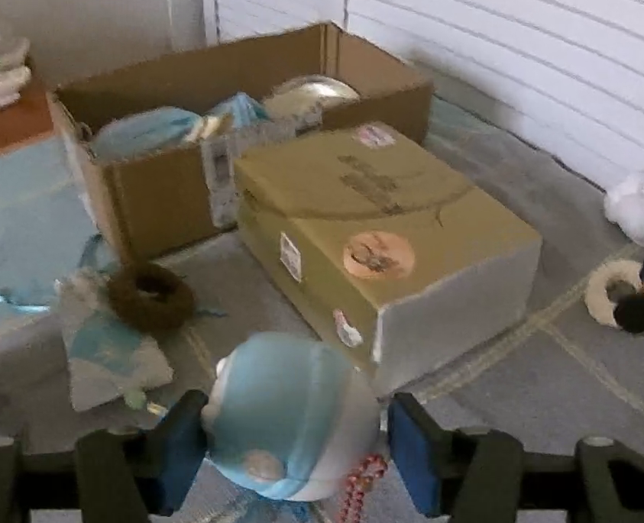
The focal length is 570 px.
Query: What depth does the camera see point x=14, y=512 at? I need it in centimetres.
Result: 7 cm.
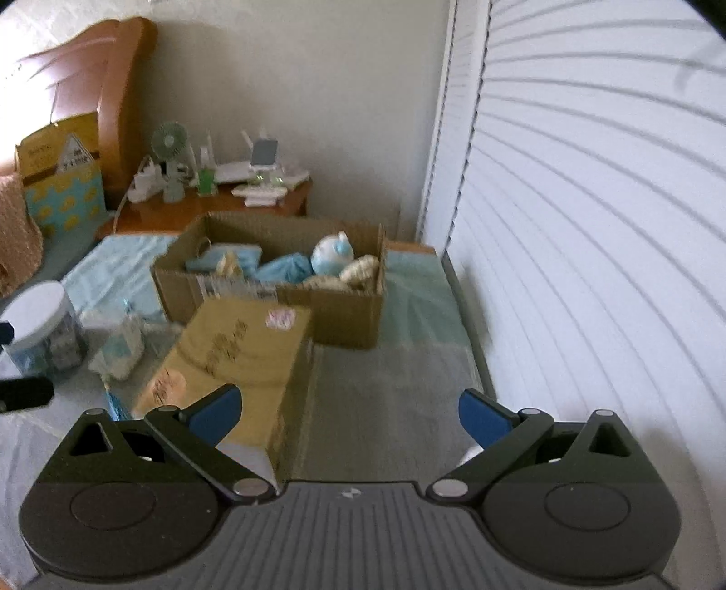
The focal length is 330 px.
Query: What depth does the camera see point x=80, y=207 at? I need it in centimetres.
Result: 66 cm.
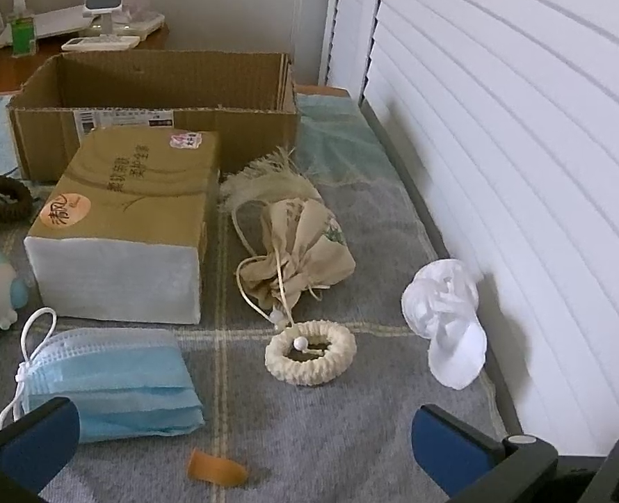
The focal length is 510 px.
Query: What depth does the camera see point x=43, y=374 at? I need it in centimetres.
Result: 21 cm.
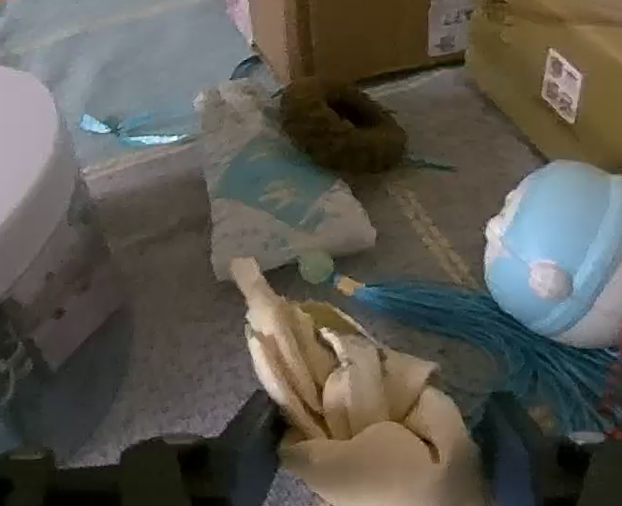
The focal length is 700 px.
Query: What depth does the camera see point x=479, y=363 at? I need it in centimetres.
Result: 18 cm.
